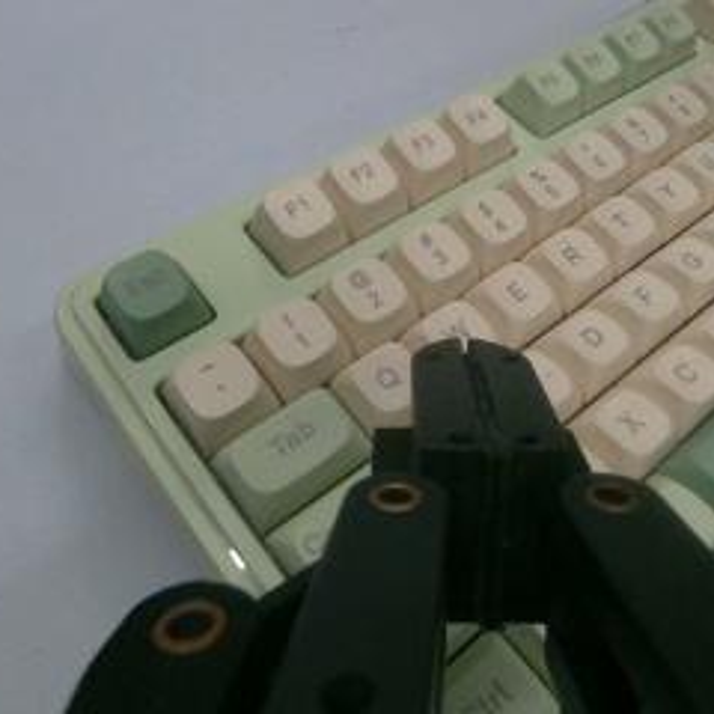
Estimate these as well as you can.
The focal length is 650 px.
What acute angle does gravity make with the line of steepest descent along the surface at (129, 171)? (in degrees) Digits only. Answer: 90
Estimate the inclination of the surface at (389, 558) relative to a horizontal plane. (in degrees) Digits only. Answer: 34
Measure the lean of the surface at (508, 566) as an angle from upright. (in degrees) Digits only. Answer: 48
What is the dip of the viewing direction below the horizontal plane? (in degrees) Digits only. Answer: 56
